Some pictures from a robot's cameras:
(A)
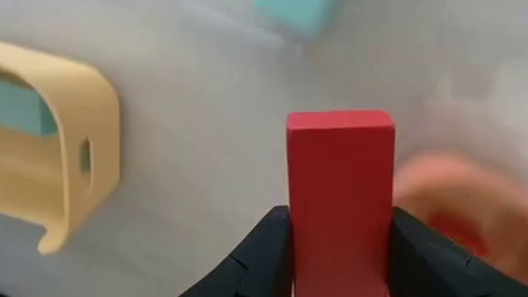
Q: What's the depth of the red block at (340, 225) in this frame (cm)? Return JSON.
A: {"value_cm": 9.7}
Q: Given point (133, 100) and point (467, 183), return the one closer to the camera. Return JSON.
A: {"value": "point (467, 183)"}
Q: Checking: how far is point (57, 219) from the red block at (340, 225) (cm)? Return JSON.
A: {"value_cm": 21.8}
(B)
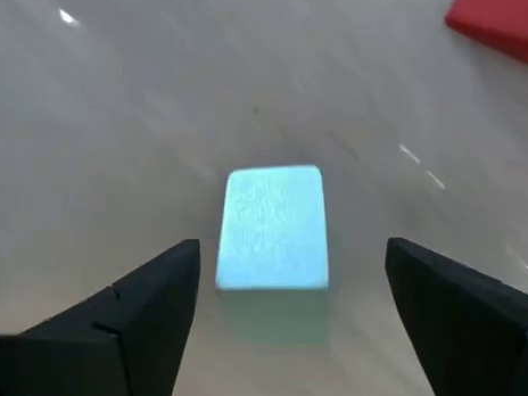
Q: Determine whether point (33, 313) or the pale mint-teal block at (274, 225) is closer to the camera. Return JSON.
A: {"value": "pale mint-teal block at (274, 225)"}
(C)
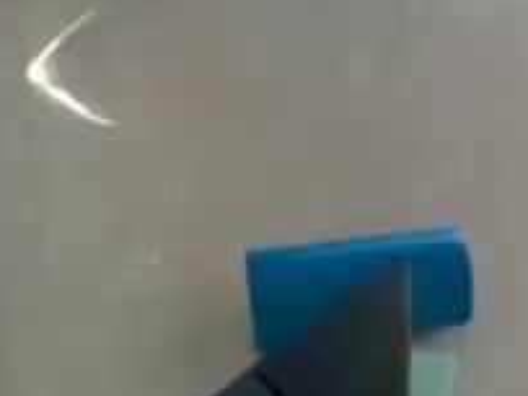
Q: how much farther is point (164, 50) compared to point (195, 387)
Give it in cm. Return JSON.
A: {"value_cm": 4.9}
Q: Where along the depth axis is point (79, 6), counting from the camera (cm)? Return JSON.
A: {"value_cm": 30.5}
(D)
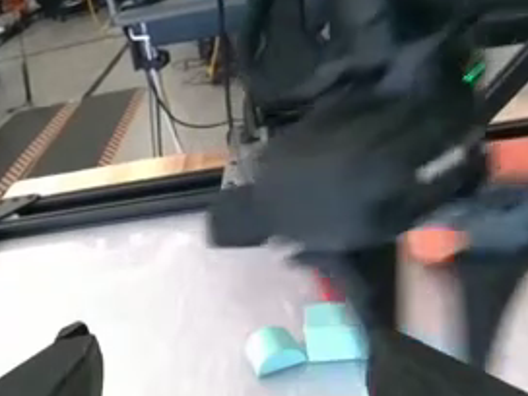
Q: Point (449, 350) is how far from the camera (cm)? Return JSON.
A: {"value_cm": 43.0}
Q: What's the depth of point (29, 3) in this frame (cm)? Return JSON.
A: {"value_cm": 479.4}
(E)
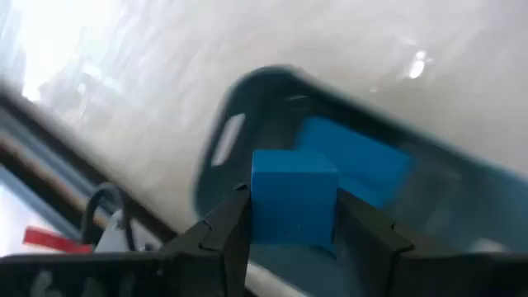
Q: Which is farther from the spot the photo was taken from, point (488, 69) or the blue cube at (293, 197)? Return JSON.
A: {"value": "point (488, 69)"}
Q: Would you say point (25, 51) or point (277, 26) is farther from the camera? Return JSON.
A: {"value": "point (25, 51)"}
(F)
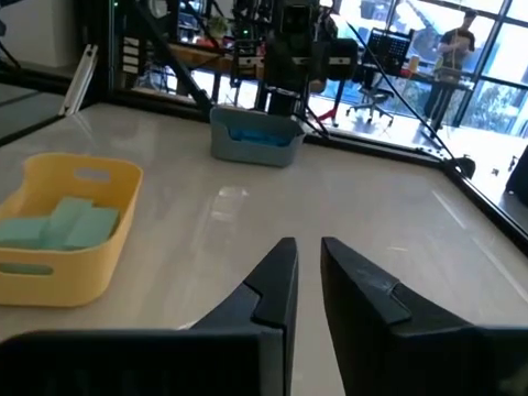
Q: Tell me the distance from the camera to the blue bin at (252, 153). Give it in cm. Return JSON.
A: {"value_cm": 56.9}
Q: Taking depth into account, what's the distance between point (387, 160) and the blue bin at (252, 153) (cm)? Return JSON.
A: {"value_cm": 33.7}
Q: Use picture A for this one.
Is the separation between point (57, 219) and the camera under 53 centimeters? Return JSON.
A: {"value": true}
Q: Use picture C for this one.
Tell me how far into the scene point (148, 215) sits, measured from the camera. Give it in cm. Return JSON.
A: {"value_cm": 27.2}
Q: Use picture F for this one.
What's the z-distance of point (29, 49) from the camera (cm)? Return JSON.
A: {"value_cm": 315.6}
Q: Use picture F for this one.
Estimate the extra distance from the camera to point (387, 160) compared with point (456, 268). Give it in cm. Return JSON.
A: {"value_cm": 33.5}
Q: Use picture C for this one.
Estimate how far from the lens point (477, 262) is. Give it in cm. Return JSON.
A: {"value_cm": 26.2}
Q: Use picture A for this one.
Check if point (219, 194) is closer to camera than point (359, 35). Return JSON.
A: {"value": false}
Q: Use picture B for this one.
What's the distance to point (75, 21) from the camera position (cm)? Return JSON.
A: {"value_cm": 12.9}
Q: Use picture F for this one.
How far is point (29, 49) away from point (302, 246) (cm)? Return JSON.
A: {"value_cm": 369.1}
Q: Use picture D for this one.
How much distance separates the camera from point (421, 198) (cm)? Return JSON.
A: {"value_cm": 20.6}
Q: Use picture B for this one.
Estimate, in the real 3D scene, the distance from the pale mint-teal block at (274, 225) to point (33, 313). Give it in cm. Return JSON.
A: {"value_cm": 10.4}
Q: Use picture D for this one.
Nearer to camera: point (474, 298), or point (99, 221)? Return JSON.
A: {"value": "point (474, 298)"}
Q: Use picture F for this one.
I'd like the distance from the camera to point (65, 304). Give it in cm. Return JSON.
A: {"value_cm": 26.7}
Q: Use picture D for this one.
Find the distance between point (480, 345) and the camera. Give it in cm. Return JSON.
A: {"value_cm": 25.0}
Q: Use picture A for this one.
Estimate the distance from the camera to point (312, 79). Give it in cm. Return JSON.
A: {"value_cm": 22.1}
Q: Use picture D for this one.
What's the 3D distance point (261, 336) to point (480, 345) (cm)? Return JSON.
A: {"value_cm": 21.2}
